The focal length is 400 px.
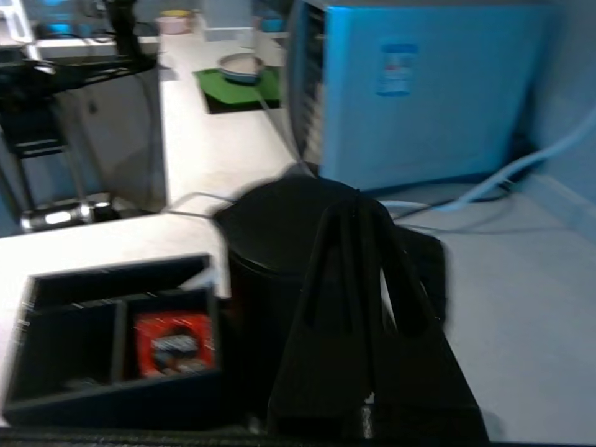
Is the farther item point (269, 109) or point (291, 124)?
point (269, 109)

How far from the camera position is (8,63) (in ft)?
4.12

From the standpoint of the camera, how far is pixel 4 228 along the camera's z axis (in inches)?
67.59

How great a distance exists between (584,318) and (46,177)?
1430mm

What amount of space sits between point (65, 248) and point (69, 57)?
99.9cm

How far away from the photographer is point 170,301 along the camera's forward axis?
1.248 ft

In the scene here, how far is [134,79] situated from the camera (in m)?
1.53

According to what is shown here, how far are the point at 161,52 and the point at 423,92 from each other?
1.14 meters

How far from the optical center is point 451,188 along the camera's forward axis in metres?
0.68

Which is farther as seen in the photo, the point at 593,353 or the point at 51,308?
the point at 593,353

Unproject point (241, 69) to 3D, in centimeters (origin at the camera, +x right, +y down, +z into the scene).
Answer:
(-15.0, -41.1, 107.5)

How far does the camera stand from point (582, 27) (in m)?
0.52

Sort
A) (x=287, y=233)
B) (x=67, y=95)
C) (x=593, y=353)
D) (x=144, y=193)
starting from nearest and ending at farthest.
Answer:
(x=287, y=233) < (x=593, y=353) < (x=67, y=95) < (x=144, y=193)

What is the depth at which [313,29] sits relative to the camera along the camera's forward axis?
1.759 ft

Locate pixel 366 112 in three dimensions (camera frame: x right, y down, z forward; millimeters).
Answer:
(95, -153, 548)

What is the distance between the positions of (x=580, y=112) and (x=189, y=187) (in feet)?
2.00

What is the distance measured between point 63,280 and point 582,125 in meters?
0.64

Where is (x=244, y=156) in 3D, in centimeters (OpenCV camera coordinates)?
(-10.0, -12.9, 77.3)

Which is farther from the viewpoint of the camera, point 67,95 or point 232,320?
point 67,95

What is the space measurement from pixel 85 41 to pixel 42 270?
1.15 m

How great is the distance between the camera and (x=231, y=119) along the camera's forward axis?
0.92 metres

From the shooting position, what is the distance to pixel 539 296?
1.585 feet

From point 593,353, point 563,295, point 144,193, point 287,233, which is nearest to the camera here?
point 287,233
